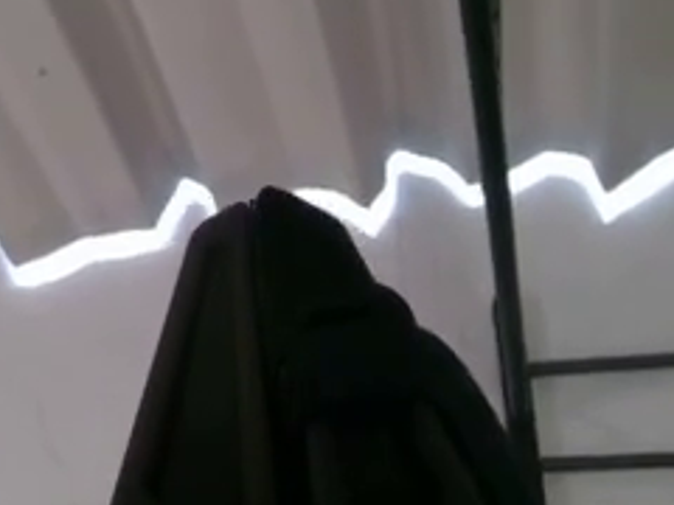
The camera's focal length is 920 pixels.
camera-to-pixel column 652, row 68 distance (metres): 1.34
camera-to-pixel column 231, row 51 distance (metres): 1.32
pixel column 658, row 270 range from camera (metres): 1.38
pixel column 459, row 108 depth (metres): 1.39
pixel column 447, row 175 camera range (metres): 1.50
pixel column 153, row 21 camera depth (metres): 1.27
camera range to pixel column 610, row 197 (metres): 1.46
